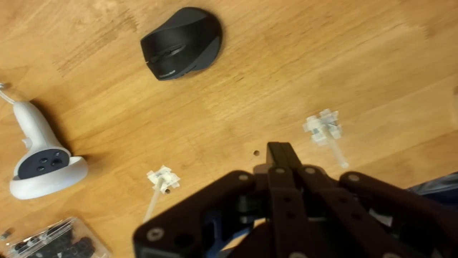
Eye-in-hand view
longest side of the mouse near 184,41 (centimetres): 10.4
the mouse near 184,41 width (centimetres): 6.9
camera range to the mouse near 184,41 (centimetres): 29.9
